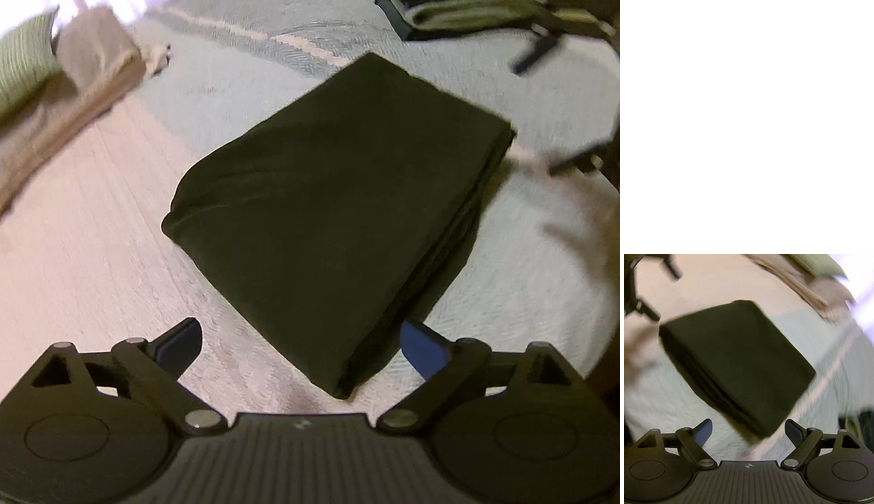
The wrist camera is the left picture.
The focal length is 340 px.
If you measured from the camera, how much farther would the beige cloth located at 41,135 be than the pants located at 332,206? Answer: 18.5 cm.
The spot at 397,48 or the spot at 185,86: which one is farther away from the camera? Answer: The spot at 185,86.
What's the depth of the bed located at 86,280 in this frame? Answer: 37.0 cm.
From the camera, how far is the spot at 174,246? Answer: 35.9 cm.
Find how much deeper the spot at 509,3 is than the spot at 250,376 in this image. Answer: 9.8 cm.
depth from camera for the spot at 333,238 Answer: 28.5 cm.
